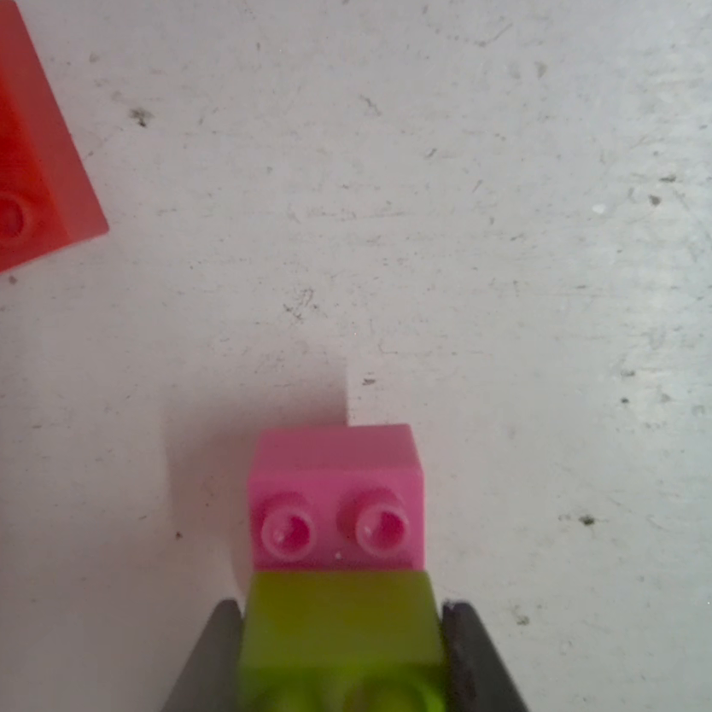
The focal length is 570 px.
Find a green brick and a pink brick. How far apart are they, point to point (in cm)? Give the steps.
Green brick: pixel (343, 641), depth ≈ 8.0 cm
Pink brick: pixel (338, 484), depth ≈ 9.5 cm
Offset across the image ≈ 1.6 cm
Depth offset = 9.5 − 8.0 = 1.5 cm
Total distance = √(offset across the image² + depth offset²) = √(1.6² + 1.5²) = 2.2 cm
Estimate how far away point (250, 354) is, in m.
0.134
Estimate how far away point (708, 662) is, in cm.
15.4
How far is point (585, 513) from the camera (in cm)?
14.4
